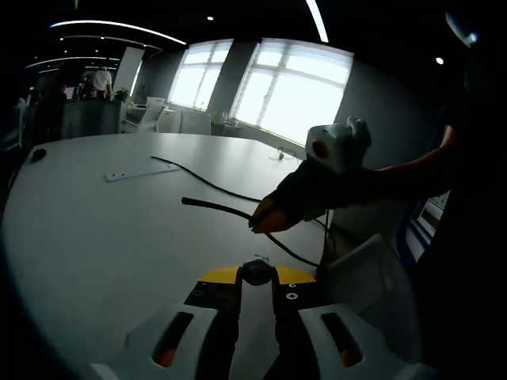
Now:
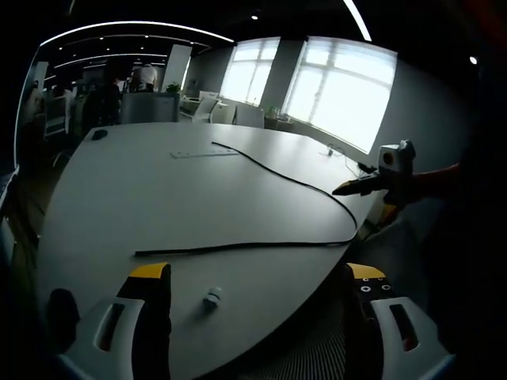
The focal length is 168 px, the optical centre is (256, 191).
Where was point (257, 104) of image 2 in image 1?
[204, 109]
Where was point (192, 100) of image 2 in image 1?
[139, 107]
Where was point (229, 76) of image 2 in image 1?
[178, 80]
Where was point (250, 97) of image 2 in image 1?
[198, 102]
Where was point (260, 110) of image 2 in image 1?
[207, 115]
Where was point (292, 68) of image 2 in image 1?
[242, 70]
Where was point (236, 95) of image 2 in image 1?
[184, 100]
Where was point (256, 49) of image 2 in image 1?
[207, 52]
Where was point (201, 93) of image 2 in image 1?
[148, 99]
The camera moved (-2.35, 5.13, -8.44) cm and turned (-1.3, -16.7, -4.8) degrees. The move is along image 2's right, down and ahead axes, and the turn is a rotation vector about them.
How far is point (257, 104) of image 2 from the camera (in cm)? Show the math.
In image 1: (204, 109)
Lens distortion: too large to triangulate
Estimated depth ≈ 354.8 cm
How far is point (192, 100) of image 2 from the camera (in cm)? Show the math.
In image 1: (139, 107)
Lens distortion: too large to triangulate
Estimated depth ≈ 313.2 cm
